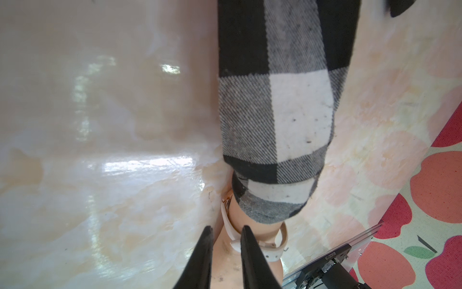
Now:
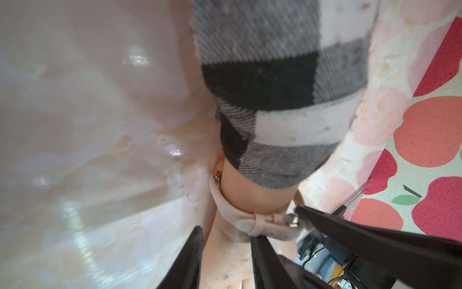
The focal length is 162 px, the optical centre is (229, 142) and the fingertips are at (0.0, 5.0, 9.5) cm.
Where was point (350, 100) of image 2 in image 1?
[302, 184]
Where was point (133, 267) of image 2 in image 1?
[160, 255]
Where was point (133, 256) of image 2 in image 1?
[162, 247]
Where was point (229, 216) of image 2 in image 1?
[230, 233]
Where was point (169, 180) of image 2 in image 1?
[195, 199]
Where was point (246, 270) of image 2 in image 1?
[237, 280]
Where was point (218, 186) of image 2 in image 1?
[226, 208]
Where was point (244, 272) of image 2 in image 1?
[236, 281]
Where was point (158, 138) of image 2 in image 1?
[193, 172]
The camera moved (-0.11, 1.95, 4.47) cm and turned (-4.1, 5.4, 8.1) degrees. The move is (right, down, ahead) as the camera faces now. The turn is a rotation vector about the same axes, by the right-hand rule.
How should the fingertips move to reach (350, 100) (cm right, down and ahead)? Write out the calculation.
In image 1: (302, 184)
Lens distortion: small
Corrected for the turn = (302, 184) rotated by (4.1, -5.4, -8.1) degrees = (288, 161)
Disparity in x = 288 - 350 = -62 px
Pixels from centre = 288 - 229 = 59 px
Depth = (focal length * move right - pixels from centre * move ahead) / disparity = (162 * (-0.11) - 59 * 4.47) / (-62) = (-17.82 - 263.73) / (-62) = -281.55 / (-62) = 4.5 cm
Right of the camera = (x - centre x) * depth / focal length = (350 - 229) * 4.5 / 162 = 3.4 cm
Down from the camera = (y - centre y) * depth / focal length = (100 - 142) * 4.5 / 162 = -1.2 cm
Offset = (right, down, depth) - fingertips = (3.4, -1.2, 4.5) - (0.0, 5.0, 9.5) = (3.4, -6.2, -5.0) cm
Would closing now pinch that exact spot? no
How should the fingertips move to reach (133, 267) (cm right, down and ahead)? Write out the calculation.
In image 1: (160, 255)
Lens distortion: small
Corrected for the turn = (160, 255) rotated by (4.1, -5.4, -8.1) degrees = (161, 252)
Disparity in x = 161 - 133 = 28 px
Pixels from centre = 161 - 229 = -68 px
Depth = (focal length * move right - pixels from centre * move ahead) / disparity = (162 * (-0.11) - (-68) * 4.47) / 28 = (-17.82 - (-303.96)) / 28 = 286.14 / 28 = 10.2 cm
Right of the camera ≈ -6.1 cm
Down from the camera ≈ 7.4 cm
Offset = (right, down, depth) - fingertips = (-6.1, 7.4, 10.2) - (0.0, 5.0, 9.5) = (-6.1, 2.4, 0.7) cm
Would closing now pinch that exact spot? no
